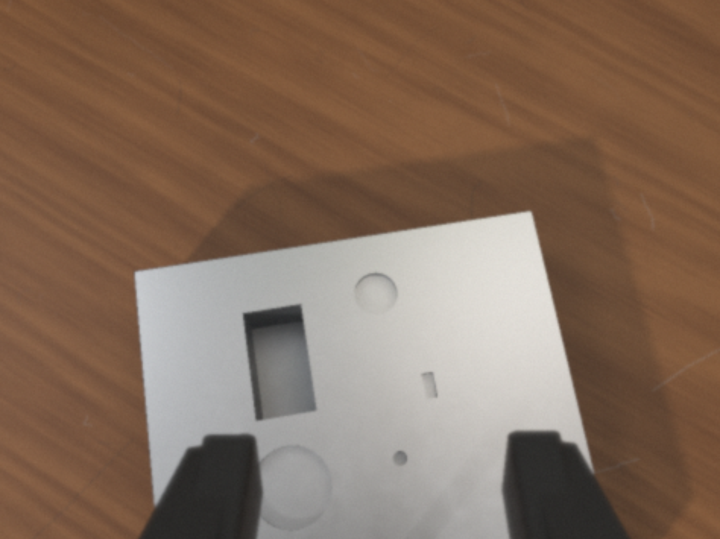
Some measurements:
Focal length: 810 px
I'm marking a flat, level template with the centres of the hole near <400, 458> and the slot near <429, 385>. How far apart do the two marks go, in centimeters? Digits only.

2.8

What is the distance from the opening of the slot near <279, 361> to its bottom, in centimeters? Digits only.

3.3

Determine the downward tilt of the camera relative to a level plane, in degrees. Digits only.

75

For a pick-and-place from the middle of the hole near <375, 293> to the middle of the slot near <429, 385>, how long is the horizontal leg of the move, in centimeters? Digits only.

3.9

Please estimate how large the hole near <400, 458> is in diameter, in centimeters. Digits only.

0.5

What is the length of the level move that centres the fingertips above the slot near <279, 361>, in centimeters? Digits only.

4.9

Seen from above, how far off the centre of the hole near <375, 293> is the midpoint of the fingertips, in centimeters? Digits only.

6.6

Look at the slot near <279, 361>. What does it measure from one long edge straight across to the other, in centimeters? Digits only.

2.2

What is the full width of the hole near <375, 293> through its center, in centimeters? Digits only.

1.6

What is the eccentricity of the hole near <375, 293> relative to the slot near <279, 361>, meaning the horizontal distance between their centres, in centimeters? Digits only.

4.3

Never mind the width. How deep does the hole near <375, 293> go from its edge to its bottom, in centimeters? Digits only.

0.4

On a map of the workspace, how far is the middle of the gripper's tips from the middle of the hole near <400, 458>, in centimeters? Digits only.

1.6

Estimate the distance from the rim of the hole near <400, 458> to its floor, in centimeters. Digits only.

0.5

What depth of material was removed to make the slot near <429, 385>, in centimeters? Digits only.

0.3

